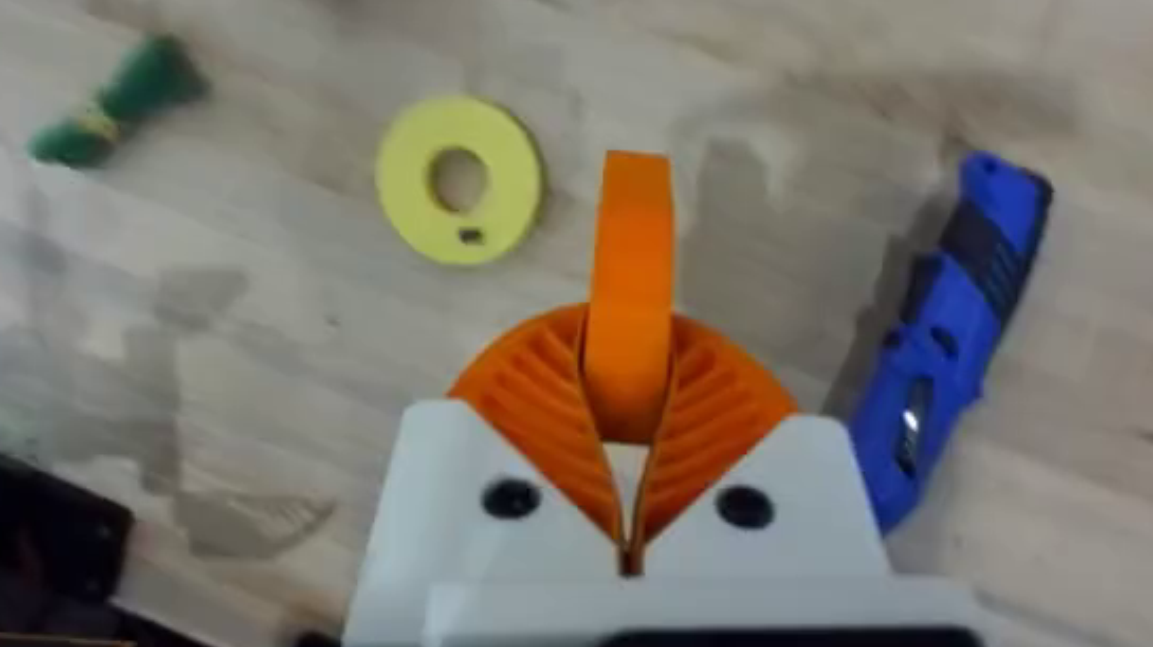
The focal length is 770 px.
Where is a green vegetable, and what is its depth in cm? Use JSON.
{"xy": [119, 100], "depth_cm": 42.5}
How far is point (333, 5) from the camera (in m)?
0.424
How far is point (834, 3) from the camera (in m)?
0.391
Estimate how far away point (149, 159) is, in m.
0.454
